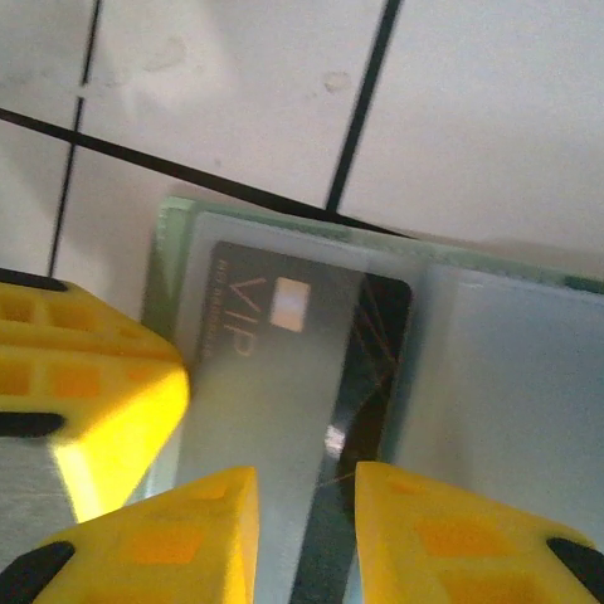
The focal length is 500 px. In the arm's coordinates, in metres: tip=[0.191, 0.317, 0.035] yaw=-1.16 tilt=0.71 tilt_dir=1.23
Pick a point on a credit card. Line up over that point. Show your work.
Credit card: at (298, 361)
Where the gripper would land: (340, 469)
Gap right in the picture: about -0.010 m
Gap up in the picture: about 0.023 m
Picture right, in the arm's axes = (cos(yaw), sin(yaw)) = (cos(-1.16), sin(-1.16)) = (0.399, -0.917)
Picture up, in the arm's axes = (-sin(yaw), cos(yaw)) = (0.917, 0.399)
Move = gap right * picture right + gap up * picture up = -0.010 * (0.399, -0.917) + 0.023 * (0.917, 0.399) = (0.017, 0.018) m
Goal = tip + move = (0.191, 0.317) + (0.017, 0.018) = (0.208, 0.335) m
Length of the move = sqrt(0.017^2 + 0.018^2) = 0.025 m
Already lined up (within 0.02 m)? 0.025 >= 0.02, so no
